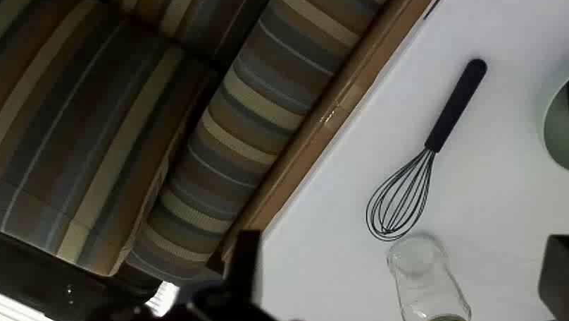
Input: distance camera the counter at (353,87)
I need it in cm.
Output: I'd say 69.3 cm.
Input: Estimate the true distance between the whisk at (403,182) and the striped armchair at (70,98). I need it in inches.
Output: Somewhere around 18.5 in.
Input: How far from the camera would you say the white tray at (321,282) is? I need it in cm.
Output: 79.2 cm, roughly.
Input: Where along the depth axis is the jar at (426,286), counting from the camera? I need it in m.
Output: Maybe 0.657 m.
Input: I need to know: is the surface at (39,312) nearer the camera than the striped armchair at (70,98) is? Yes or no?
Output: No
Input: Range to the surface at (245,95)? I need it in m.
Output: Around 0.719 m.
